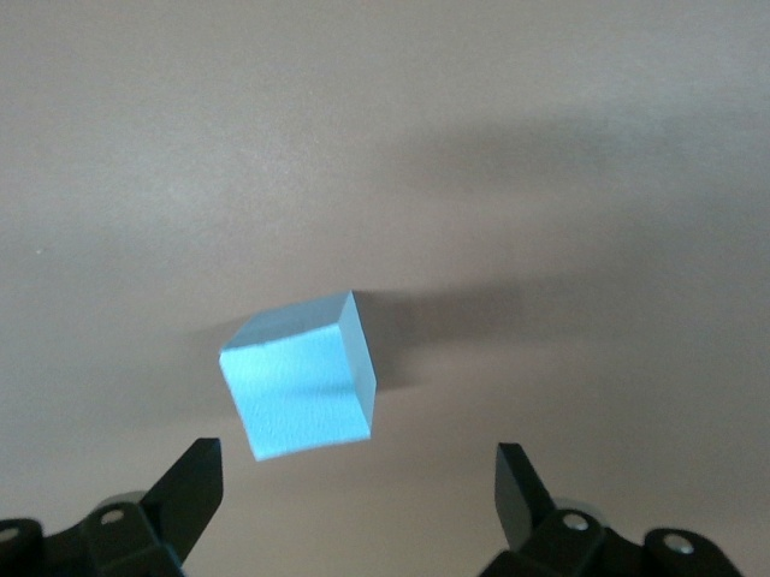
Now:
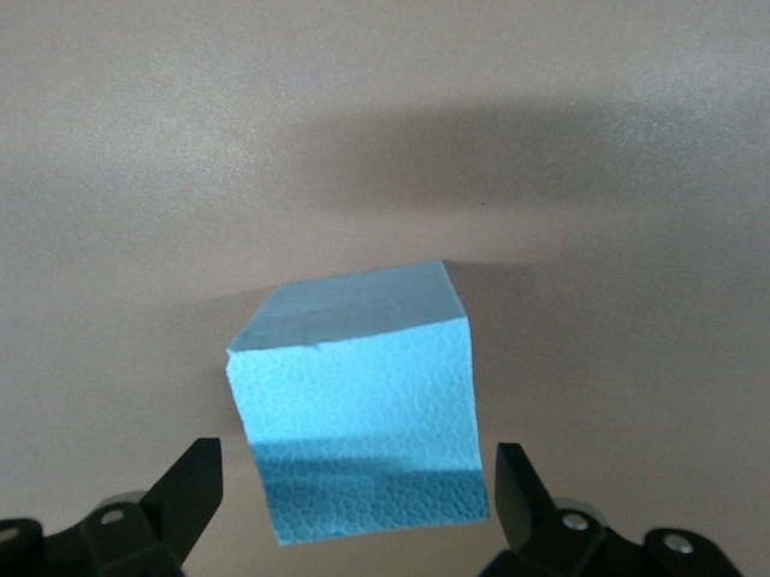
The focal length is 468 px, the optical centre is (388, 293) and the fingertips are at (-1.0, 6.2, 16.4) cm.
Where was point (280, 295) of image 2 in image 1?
[251, 319]
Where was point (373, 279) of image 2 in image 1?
[308, 305]
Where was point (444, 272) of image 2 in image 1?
[350, 297]
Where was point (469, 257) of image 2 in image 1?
[369, 287]
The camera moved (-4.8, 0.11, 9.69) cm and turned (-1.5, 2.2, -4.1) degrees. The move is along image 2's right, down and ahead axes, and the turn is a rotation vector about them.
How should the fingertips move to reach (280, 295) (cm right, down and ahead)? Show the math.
In image 1: (251, 319)
Lens distortion: small
With the camera's turn undone = (251, 319) rotated by (1.5, -2.2, 4.1) degrees = (230, 296)
Shift in x = 230 - 280 = -50 px
Pixels from centre = 230 - 388 = -158 px
Depth = (focal length * move right - pixels from centre * move ahead) / shift = (468 * (-4.8) - (-158) * 9.69) / (-50) = (-2246.4 - (-1531.02)) / (-50) = -715.38 / (-50) = 14.3 cm
Right of the camera = (x - centre x) * depth / focal length = (280 - 388) * 14.3 / 468 = -3.3 cm
Down from the camera = (y - centre y) * depth / focal length = (295 - 293) * 14.3 / 468 = 0.1 cm
From the fingertips = (right, down, depth) - fingertips = (-3.3, 0.1, 14.3) - (-1.0, 6.2, 16.4) = (-2.3, -6.1, -2.1) cm
Would the fingertips close on that exact spot? no
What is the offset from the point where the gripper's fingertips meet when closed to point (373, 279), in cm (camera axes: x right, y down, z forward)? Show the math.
In image 1: (308, 305)
Lens distortion: small
With the camera's turn undone = (308, 305) rotated by (1.5, -2.2, 4.1) degrees = (289, 286)
Shift in x = 289 - 373 = -84 px
Pixels from centre = 289 - 388 = -99 px
Depth = (focal length * move right - pixels from centre * move ahead) / shift = (468 * (-4.8) - (-99) * 9.69) / (-84) = (-2246.4 - (-959.31)) / (-84) = -1287.09 / (-84) = 15.3 cm
Right of the camera = (x - centre x) * depth / focal length = (373 - 388) * 15.3 / 468 = -0.5 cm
Down from the camera = (y - centre y) * depth / focal length = (279 - 293) * 15.3 / 468 = -0.5 cm
From the fingertips = (right, down, depth) - fingertips = (-0.5, -0.5, 15.3) - (-1.0, 6.2, 16.4) = (0.5, -6.7, -1.1) cm
Would the fingertips close on that exact spot? no
